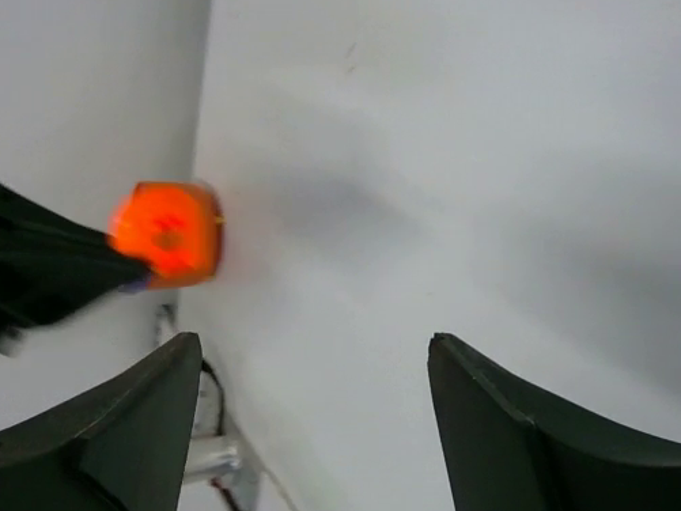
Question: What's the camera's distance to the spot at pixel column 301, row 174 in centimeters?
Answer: 56.1 cm.

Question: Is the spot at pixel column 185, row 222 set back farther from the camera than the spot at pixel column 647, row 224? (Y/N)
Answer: Y.

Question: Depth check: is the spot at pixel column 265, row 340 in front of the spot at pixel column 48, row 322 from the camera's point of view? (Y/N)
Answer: N.

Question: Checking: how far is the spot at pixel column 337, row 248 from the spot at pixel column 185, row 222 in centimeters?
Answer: 27.1 cm.

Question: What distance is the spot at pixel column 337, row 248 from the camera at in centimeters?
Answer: 51.0 cm.

